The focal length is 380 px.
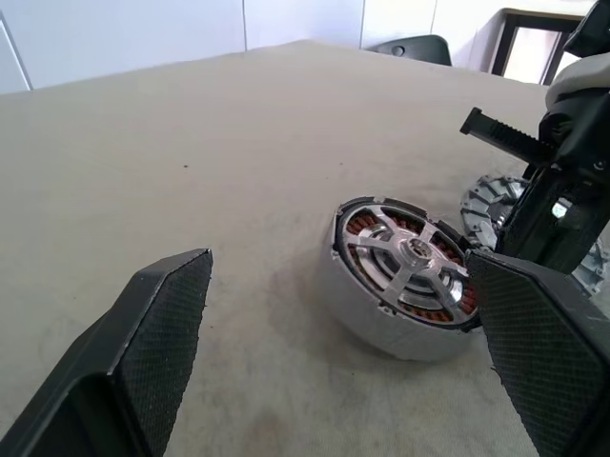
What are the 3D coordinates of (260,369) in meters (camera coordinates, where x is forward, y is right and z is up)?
(0.148, -0.017, -0.054)

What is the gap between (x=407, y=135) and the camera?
356 millimetres

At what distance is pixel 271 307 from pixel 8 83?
460mm

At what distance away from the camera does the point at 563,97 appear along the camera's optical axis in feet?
0.594

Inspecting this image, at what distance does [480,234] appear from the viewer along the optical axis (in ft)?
0.700

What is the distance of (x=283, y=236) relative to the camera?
8.70 inches

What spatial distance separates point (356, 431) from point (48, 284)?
0.528 feet

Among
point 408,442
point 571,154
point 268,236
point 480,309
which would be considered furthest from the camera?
point 268,236

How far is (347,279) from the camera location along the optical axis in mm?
148

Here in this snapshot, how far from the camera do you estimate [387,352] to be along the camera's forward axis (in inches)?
6.11

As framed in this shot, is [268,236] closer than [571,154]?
No

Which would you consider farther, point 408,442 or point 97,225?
point 97,225

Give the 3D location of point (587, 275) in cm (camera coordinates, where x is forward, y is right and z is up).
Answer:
(18.4, 14.1, -2.1)

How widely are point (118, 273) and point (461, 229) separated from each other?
0.197 m

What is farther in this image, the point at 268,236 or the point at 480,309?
the point at 268,236

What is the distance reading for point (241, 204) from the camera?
0.814 ft

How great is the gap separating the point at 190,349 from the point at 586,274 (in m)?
0.194

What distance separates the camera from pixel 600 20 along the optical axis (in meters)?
0.172

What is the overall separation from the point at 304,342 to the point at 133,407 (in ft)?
0.342

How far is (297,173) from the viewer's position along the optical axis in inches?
11.18

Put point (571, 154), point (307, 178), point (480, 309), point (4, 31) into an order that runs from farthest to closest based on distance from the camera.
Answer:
point (4, 31) > point (307, 178) > point (571, 154) > point (480, 309)

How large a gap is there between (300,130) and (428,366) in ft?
0.854

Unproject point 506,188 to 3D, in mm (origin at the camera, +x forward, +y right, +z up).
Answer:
(238, 129, 28)
